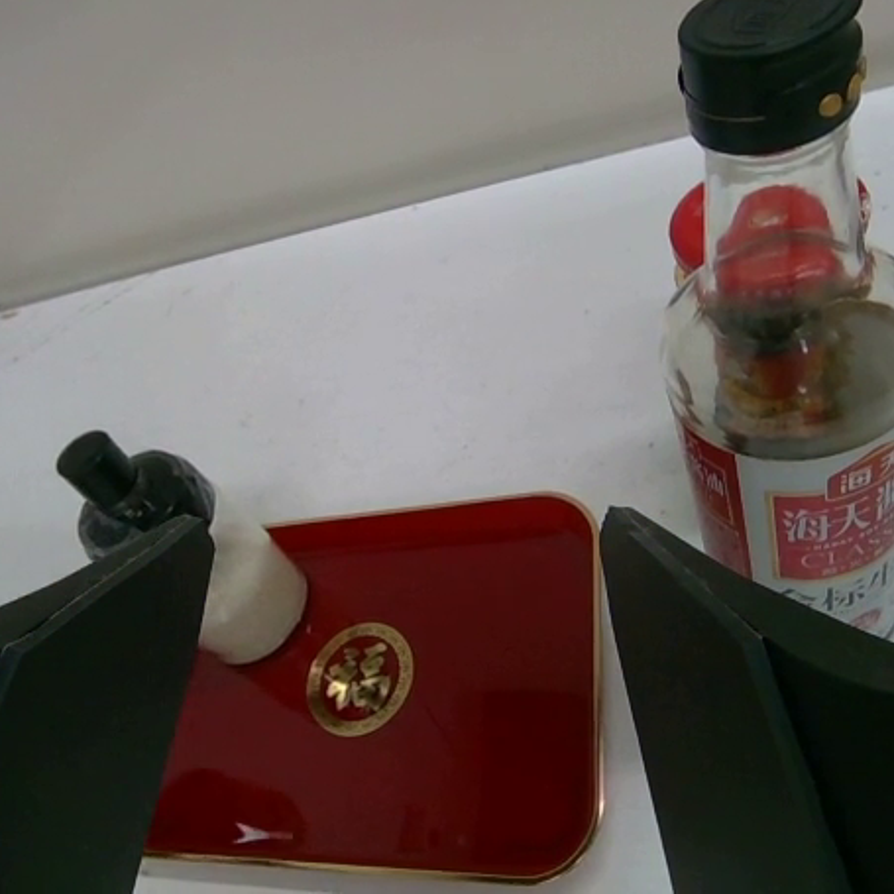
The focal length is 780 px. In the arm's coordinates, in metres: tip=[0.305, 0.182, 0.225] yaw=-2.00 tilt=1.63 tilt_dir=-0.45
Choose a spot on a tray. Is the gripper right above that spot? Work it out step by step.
Tray: pixel (415, 735)
Spot straight below the gripper: (630, 832)
Gap right in the picture: about -0.085 m
Gap up in the picture: about 0.048 m
Picture right, in the arm's axes = (cos(yaw), sin(yaw)) = (cos(-2.00), sin(-2.00)) = (-0.416, -0.909)
Picture up, in the arm's axes = (-sin(yaw), cos(yaw)) = (0.909, -0.416)
Move = gap right * picture right + gap up * picture up = -0.085 * (-0.416, -0.909) + 0.048 * (0.909, -0.416) = (0.079, 0.057) m
Goal = tip + move = (0.305, 0.182) + (0.079, 0.057) = (0.384, 0.239) m
Length of the move = sqrt(0.079^2 + 0.057^2) = 0.097 m
Lined up (within 0.02 m)? 0.097 >= 0.02, so no
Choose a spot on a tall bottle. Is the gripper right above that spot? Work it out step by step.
Tall bottle: pixel (800, 333)
Spot straight below the gripper: (630, 832)
Gap right in the picture: about 0.087 m
Gap up in the picture: about 0.050 m
Picture right, in the arm's axes = (cos(yaw), sin(yaw)) = (cos(-2.00), sin(-2.00)) = (-0.416, -0.909)
Picture up, in the arm's axes = (-sin(yaw), cos(yaw)) = (0.909, -0.416)
Move = gap right * picture right + gap up * picture up = 0.087 * (-0.416, -0.909) + 0.050 * (0.909, -0.416) = (0.009, -0.100) m
Goal = tip + move = (0.305, 0.182) + (0.009, -0.100) = (0.314, 0.082) m
Length of the move = sqrt(0.009^2 + (-0.100)^2) = 0.100 m
Lined up (within 0.02 m)? 0.100 >= 0.02, so no
